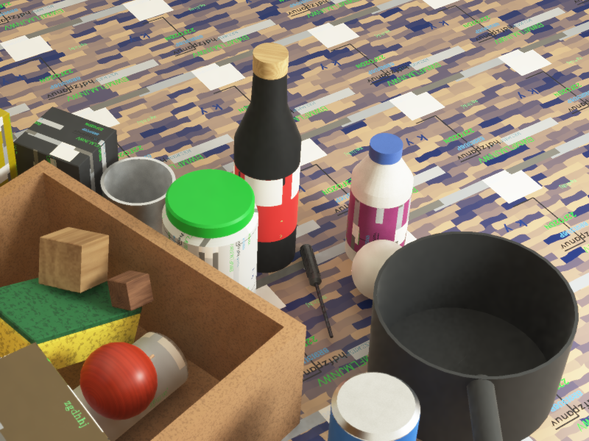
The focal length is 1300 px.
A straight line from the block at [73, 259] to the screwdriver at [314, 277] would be 250 mm long.
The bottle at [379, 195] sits 1170 mm from the camera.
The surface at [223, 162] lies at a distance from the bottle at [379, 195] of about 229 mm.
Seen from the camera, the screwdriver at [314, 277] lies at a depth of 1204 mm.
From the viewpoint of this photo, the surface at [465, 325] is 1177 mm away.
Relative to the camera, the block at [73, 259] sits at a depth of 1052 mm.
